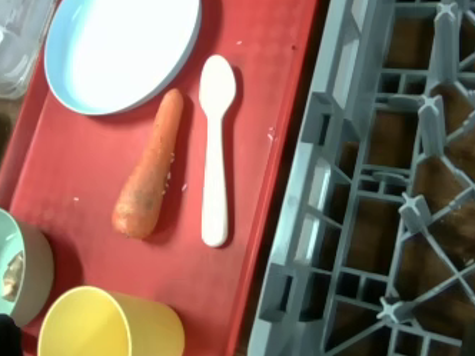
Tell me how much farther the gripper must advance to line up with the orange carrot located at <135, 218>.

Something like 243 mm.

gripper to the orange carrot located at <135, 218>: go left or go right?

Should be left.

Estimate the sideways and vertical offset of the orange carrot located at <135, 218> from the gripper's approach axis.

Move the gripper 84 mm to the left and 115 mm down.

